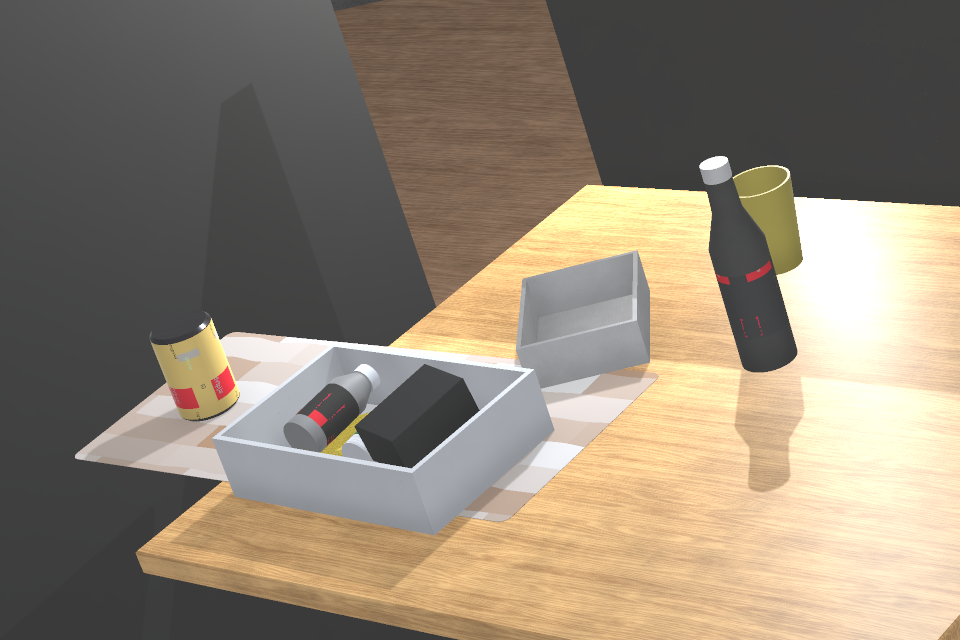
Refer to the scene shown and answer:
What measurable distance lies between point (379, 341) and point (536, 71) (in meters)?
2.331

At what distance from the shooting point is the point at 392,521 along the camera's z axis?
2.804 meters

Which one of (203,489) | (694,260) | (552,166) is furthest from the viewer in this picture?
(552,166)

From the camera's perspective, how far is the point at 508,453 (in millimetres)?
2840

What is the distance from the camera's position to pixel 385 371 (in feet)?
9.892

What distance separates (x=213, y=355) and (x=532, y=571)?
0.634 m

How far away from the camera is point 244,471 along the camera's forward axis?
115.50 inches

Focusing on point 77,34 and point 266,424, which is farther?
point 77,34

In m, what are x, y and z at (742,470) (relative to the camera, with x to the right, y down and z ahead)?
(0.257, 0.148, 2.702)

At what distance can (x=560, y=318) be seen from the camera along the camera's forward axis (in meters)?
3.113

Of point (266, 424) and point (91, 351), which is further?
point (91, 351)

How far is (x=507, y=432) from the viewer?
2836 millimetres

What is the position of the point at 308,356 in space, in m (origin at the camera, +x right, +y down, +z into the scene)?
(-0.201, 0.043, 3.231)

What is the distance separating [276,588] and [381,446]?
0.586 ft

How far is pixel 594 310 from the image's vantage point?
3105mm

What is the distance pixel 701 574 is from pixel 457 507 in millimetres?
330

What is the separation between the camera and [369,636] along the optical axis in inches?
146.52
